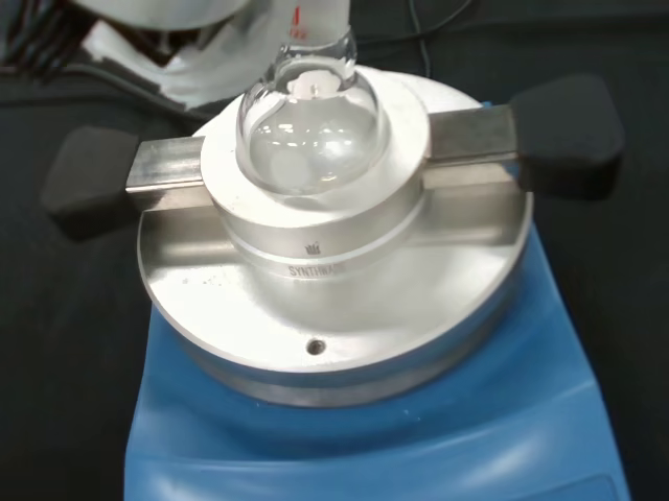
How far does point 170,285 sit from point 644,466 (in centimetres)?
20.4

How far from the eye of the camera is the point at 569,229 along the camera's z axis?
13.45 inches

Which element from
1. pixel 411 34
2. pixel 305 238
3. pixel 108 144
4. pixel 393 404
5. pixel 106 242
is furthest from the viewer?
pixel 411 34

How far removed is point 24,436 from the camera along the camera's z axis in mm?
314

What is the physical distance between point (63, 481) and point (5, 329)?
0.338ft

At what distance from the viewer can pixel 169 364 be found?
0.803 ft

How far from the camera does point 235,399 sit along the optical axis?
0.232 metres

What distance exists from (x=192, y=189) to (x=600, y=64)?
309mm

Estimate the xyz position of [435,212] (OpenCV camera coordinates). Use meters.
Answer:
(0.034, -0.014, 0.223)

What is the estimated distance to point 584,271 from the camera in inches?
12.75

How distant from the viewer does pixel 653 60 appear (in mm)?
412

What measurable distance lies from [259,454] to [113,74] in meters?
0.354

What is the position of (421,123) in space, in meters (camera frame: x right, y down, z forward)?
(0.027, -0.041, 0.204)

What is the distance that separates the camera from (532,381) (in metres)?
0.221

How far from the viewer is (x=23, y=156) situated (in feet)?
1.459

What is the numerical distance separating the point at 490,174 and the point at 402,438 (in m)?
0.094

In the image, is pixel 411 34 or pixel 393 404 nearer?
pixel 393 404

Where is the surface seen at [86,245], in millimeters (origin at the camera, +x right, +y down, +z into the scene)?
(-150, -3, 385)

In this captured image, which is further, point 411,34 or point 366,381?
point 411,34

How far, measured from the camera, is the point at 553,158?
0.202 metres

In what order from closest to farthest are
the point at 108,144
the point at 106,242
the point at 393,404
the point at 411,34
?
the point at 393,404 → the point at 108,144 → the point at 106,242 → the point at 411,34

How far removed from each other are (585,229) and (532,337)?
13.3 cm

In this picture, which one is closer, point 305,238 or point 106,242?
point 305,238
